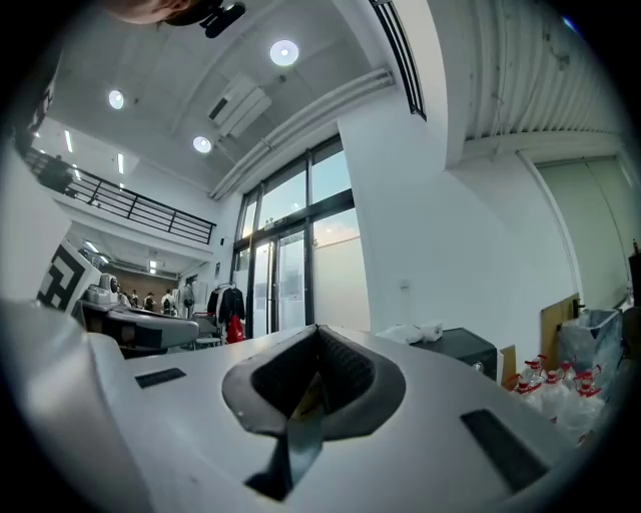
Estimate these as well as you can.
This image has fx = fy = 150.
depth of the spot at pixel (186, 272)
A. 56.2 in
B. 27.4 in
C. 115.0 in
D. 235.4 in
D. 235.4 in
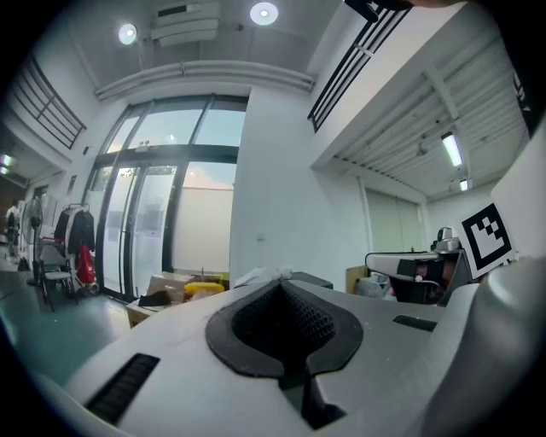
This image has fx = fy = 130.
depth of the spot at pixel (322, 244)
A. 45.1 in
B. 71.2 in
B. 71.2 in
